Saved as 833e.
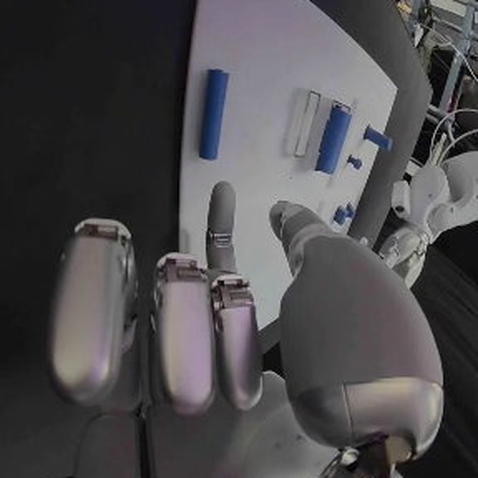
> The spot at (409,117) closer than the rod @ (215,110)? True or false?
false
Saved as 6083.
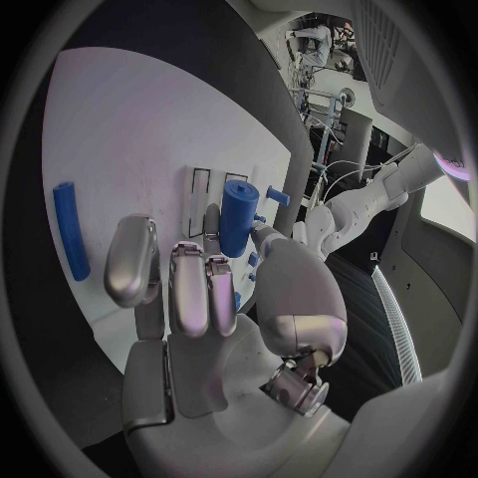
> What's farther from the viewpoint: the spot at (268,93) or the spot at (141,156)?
Farther: the spot at (268,93)
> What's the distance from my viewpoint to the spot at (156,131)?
78 mm.
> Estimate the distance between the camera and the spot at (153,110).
Roughly 70 mm from the viewpoint.
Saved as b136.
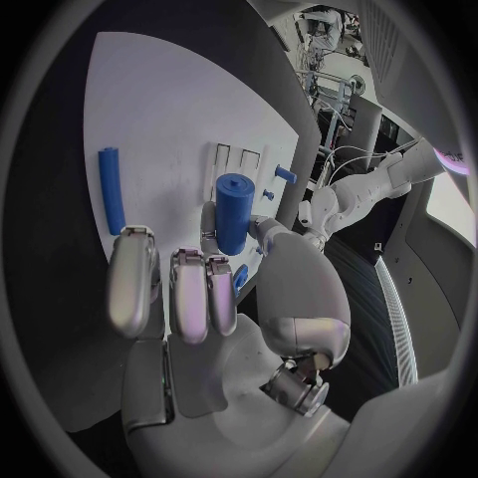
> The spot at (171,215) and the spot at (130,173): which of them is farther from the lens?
The spot at (171,215) sits farther back.
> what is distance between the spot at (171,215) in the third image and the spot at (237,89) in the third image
Close to 139 mm.
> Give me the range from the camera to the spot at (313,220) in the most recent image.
The depth is 334 mm.
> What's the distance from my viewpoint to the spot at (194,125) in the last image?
107 mm.
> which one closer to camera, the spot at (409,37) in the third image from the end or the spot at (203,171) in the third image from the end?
I'd say the spot at (203,171) in the third image from the end.
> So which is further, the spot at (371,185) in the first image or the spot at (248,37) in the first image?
The spot at (371,185) in the first image is deeper.
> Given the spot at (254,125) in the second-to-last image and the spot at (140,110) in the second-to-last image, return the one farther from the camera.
The spot at (254,125) in the second-to-last image, I'd say.
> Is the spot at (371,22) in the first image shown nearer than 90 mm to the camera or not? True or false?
false
